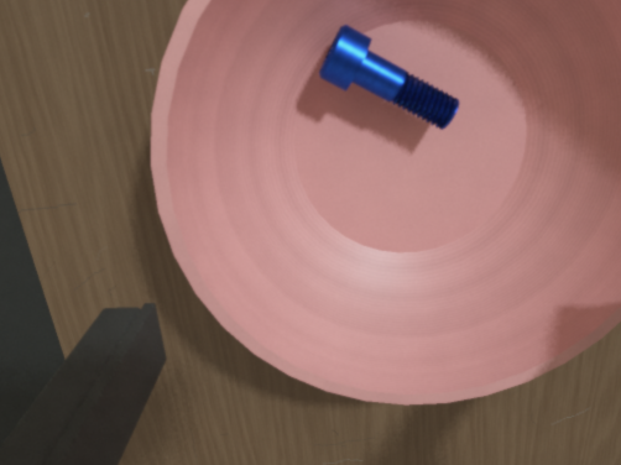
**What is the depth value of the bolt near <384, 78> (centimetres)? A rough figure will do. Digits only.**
11

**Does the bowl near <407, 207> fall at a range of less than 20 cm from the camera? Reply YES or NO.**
YES

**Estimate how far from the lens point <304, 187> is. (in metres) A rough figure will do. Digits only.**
0.13

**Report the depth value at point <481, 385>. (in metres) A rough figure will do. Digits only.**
0.12

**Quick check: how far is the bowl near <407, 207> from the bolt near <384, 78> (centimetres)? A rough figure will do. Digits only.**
4

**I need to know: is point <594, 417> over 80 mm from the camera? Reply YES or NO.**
YES

